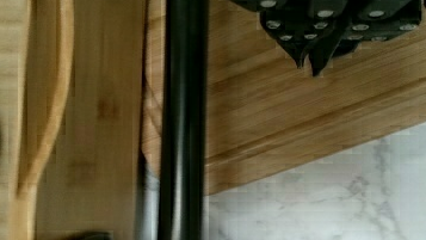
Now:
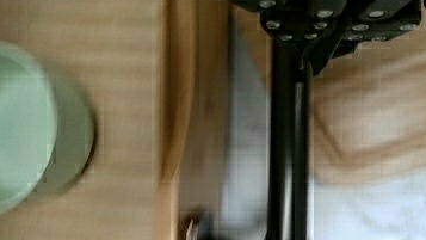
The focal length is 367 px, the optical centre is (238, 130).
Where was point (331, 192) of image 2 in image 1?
hidden
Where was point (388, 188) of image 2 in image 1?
[243, 198]
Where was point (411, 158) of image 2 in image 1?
[260, 165]
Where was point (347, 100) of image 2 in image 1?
hidden
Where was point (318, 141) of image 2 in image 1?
hidden
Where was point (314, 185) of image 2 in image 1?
hidden
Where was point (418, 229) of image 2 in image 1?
out of view
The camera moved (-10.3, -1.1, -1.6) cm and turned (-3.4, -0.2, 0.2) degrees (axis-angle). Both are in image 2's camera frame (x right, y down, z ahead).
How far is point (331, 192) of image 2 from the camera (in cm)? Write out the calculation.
Same point in image 1: hidden, so can't triangulate
Depth by eye: about 27.1 cm
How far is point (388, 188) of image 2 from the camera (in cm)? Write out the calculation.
Same point in image 1: (243, 198)
Lens distortion: small
Without the rotation = (243, 198) rotated by (3.4, 0.2, -0.2) degrees = (244, 176)
Disparity in x = 244 - 388 = -144 px
Pixels from centre = 244 - 238 = 6 px
Depth = (focal length * move right - pixels from centre * move ahead) / disparity = (367 * (-10.3) - 6 * (-1.6)) / (-144) = (-3780.1 - (-9.6)) / (-144) = -3770.5 / (-144) = 26.2 cm
